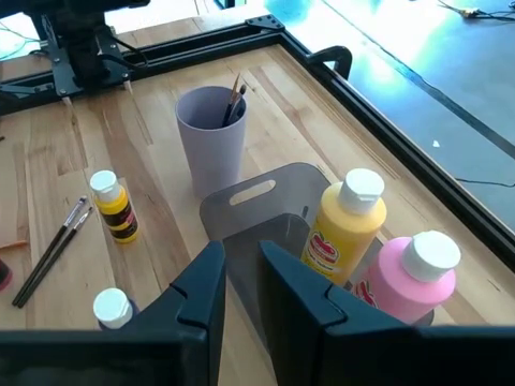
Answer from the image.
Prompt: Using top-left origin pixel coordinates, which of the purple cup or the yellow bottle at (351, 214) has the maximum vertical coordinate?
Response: The yellow bottle.

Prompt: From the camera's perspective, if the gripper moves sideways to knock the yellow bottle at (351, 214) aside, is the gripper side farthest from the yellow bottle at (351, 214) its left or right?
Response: Left.

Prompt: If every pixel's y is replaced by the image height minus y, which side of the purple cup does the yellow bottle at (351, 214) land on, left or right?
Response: Right.

